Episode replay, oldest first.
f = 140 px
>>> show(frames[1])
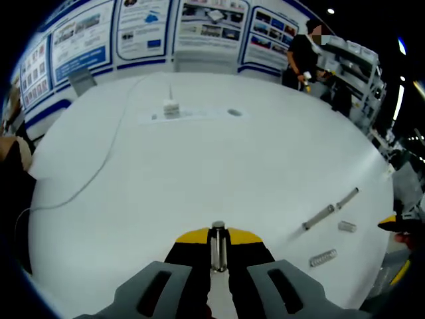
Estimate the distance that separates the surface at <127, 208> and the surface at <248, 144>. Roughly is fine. 25 cm
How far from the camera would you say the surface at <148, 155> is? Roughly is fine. 22 cm
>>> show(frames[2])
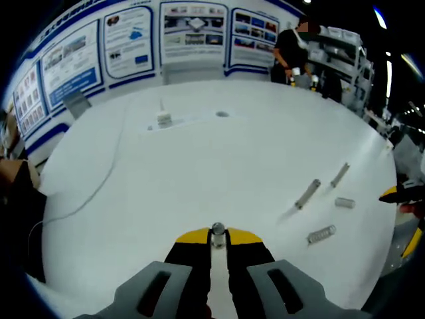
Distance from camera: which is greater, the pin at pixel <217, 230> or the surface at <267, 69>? The surface at <267, 69>
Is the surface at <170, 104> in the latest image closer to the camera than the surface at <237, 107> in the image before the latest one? No
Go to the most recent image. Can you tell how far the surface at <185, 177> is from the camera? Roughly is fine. 23 cm
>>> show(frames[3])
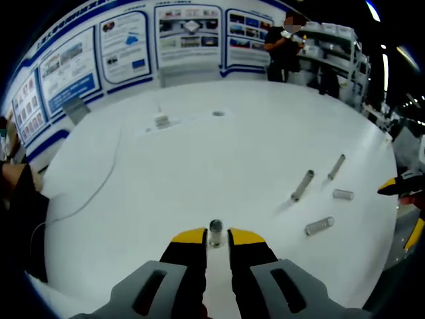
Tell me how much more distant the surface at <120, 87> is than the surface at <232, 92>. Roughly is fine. 78 cm
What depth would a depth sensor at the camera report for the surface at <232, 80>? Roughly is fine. 90 cm
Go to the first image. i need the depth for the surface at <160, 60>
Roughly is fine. 139 cm
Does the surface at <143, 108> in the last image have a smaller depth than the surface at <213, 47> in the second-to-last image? Yes
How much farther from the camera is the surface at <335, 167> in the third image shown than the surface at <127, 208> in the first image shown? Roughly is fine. 5 cm
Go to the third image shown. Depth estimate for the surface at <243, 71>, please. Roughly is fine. 197 cm
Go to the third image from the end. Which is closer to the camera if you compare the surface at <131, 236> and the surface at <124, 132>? The surface at <131, 236>
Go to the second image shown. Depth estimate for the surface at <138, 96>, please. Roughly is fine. 61 cm
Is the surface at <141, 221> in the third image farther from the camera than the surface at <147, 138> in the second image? No
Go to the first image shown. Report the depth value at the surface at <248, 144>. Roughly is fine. 28 cm
